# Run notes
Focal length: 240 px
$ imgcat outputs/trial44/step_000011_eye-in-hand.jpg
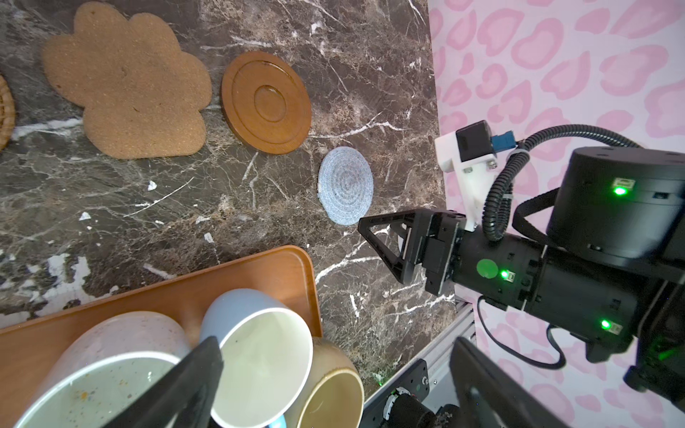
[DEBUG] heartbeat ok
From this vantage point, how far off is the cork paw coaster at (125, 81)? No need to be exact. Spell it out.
Twenty-one centimetres.
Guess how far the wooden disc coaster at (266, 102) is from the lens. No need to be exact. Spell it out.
Twenty-eight centimetres.
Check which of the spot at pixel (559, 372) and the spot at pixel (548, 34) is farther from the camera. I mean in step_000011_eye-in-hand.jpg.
The spot at pixel (559, 372).
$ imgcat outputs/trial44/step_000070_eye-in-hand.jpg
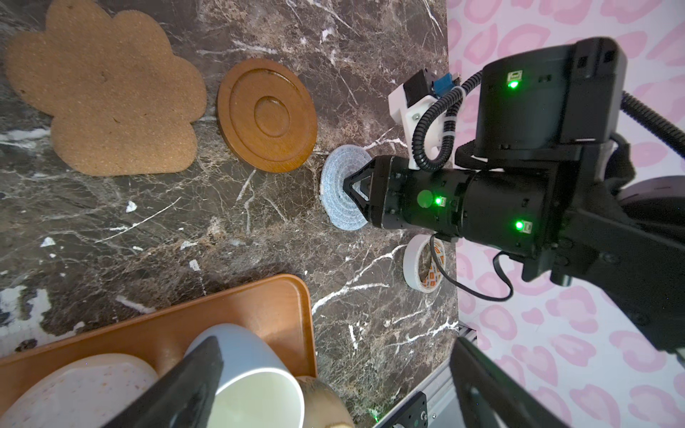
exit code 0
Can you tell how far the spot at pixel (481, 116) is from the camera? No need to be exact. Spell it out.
Seventeen centimetres.
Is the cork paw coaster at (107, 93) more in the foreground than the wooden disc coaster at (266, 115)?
Yes.
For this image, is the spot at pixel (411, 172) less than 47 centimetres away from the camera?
Yes.
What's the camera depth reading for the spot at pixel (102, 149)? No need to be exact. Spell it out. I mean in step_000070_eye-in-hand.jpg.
Eighteen centimetres.
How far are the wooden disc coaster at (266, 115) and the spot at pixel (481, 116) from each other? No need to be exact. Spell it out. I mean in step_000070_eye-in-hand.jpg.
Twenty centimetres.
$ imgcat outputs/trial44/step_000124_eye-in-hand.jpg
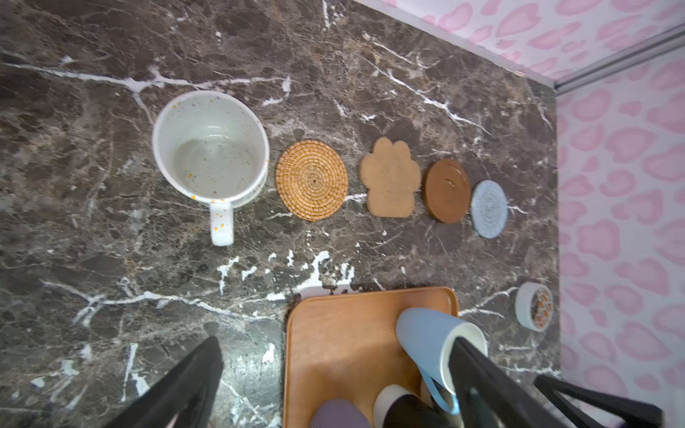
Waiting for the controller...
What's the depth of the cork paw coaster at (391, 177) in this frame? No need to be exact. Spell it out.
Thirty-nine centimetres.
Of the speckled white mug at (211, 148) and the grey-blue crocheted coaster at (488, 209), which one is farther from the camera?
The grey-blue crocheted coaster.
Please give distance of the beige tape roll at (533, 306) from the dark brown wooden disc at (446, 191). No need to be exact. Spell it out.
Thirty-two centimetres.
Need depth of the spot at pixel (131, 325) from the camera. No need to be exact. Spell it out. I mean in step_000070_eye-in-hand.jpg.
Twenty centimetres.
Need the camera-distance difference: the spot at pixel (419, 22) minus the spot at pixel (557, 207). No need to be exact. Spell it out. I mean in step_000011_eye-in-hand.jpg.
Thirty centimetres.
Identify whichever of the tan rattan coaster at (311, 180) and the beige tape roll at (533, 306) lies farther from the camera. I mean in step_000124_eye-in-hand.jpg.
The beige tape roll.
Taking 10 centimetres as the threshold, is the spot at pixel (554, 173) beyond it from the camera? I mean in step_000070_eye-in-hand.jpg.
Yes.
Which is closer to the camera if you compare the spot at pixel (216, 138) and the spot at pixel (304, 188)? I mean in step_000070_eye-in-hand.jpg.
The spot at pixel (216, 138).
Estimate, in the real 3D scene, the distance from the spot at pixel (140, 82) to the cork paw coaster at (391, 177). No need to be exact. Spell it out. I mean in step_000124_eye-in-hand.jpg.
Thirty-four centimetres.
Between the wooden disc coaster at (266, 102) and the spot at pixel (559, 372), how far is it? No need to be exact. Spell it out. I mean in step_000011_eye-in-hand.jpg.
Seventy-two centimetres.
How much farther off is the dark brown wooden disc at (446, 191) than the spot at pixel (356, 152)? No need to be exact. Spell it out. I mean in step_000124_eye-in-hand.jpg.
Six centimetres.
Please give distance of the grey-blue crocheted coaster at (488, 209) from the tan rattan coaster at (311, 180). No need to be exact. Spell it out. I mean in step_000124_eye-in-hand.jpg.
Thirty-seven centimetres.
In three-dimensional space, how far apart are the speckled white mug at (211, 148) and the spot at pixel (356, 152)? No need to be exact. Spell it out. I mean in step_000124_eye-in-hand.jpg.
Twenty centimetres.
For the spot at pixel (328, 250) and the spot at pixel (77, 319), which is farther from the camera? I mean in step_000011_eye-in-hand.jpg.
The spot at pixel (328, 250).
